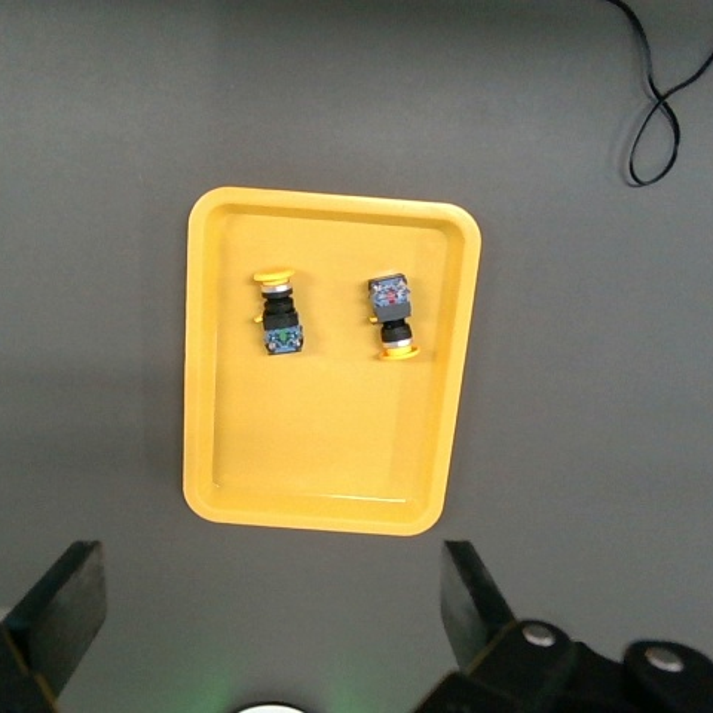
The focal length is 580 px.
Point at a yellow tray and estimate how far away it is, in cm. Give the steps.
Pixel: (327, 437)
Edges: (313, 527), (337, 197)
Size in the image = √((337 − 313)² + (527 − 197)²) = 331 px
Physical size ≈ 33.3 cm
Depth = focal length × physical size ÷ size in the image = 580 × 33.3 ÷ 331 = 58.4 cm
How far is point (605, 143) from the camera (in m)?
0.519
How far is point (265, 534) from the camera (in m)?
0.628
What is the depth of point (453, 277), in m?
0.539
